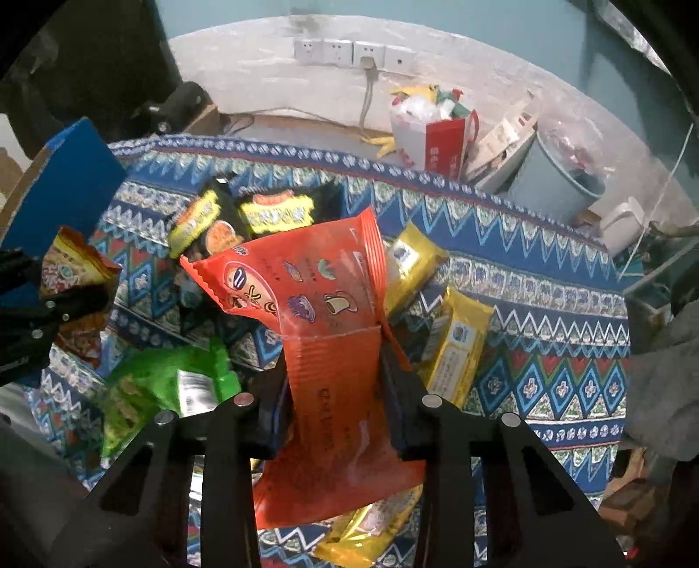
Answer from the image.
Between the orange-red snack packet at 314,296 and the point at 197,361, the distance is 11.3 centimetres.
Measured in 3D, the distance from the point at 202,300 to the point at 315,407 is 13.7 centimetres.
The distance between the lens and the orange-red snack packet at 314,296 is 9.8 centimetres.
